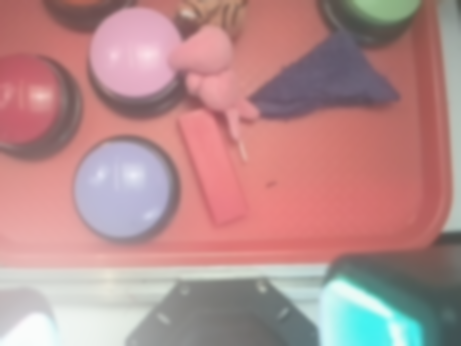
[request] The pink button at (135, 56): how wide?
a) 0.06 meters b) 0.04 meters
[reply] a)
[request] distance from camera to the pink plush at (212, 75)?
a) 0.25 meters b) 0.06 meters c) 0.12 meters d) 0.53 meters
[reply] a)
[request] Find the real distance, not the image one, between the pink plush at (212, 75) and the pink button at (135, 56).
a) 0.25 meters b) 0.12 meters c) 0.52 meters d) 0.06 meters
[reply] d)
